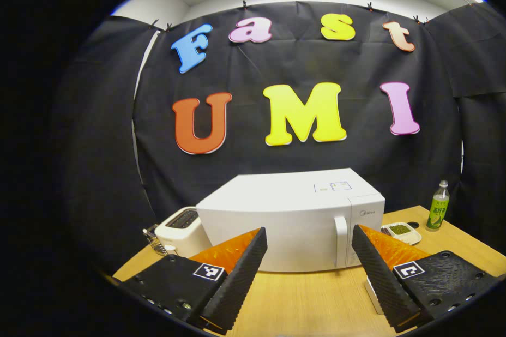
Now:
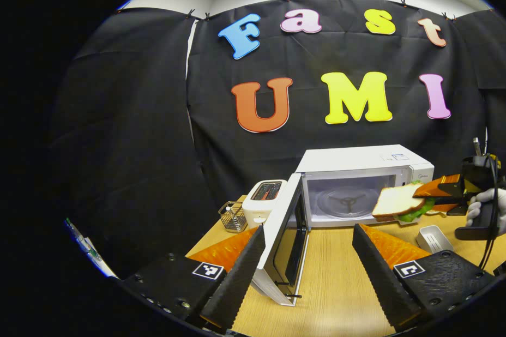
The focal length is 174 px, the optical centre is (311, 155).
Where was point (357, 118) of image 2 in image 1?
[303, 138]
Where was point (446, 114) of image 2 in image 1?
[414, 128]
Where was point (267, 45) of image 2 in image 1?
[213, 57]
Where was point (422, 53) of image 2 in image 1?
[385, 59]
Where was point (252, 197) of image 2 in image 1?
[169, 223]
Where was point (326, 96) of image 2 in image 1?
[267, 113]
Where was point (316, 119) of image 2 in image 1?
[256, 140]
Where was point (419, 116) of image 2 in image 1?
[379, 133]
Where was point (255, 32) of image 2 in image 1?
[204, 43]
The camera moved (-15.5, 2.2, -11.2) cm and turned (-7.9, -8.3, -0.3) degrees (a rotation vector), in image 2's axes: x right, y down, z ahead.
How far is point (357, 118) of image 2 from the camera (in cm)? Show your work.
In image 1: (303, 138)
Lens distortion: too large to triangulate
Estimated depth ≈ 81.7 cm
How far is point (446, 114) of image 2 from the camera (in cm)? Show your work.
In image 1: (414, 128)
Lens distortion: too large to triangulate
Estimated depth ≈ 73.8 cm
